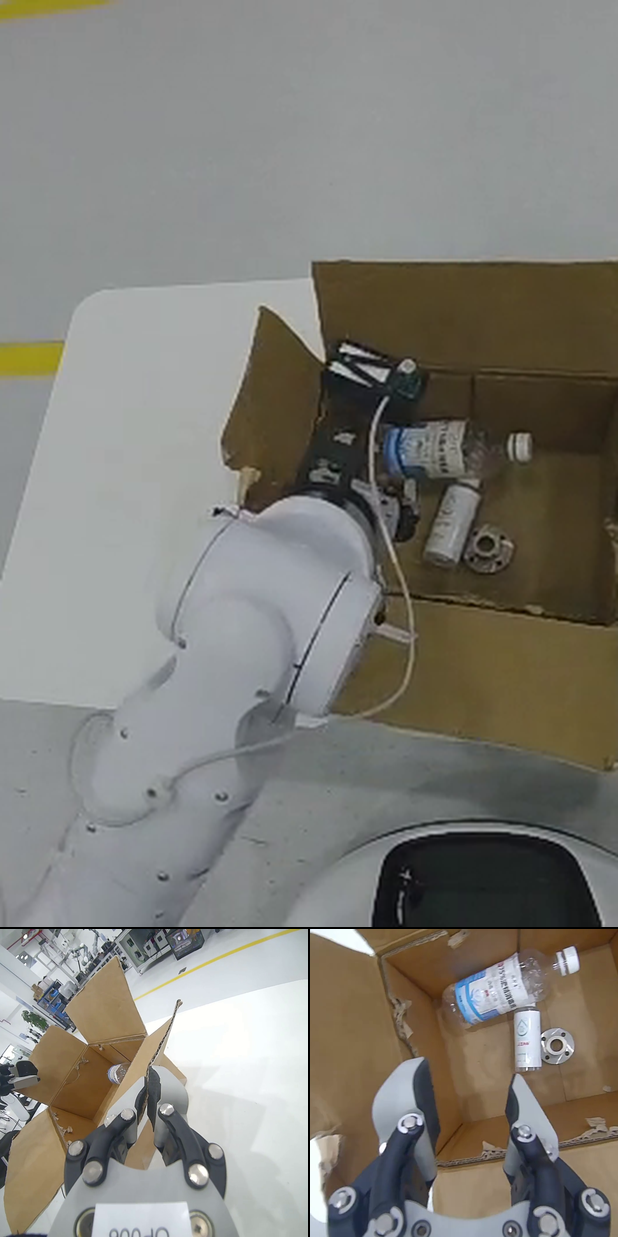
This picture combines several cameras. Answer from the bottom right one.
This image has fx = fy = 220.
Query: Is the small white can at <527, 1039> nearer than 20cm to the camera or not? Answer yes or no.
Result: No.
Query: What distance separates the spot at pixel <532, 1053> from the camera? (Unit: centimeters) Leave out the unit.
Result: 29.6
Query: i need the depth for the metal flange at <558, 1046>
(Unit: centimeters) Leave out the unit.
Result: 31.7
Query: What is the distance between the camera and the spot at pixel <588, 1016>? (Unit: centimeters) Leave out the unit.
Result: 31.6
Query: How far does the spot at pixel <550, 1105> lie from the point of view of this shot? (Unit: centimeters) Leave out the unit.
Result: 33.8
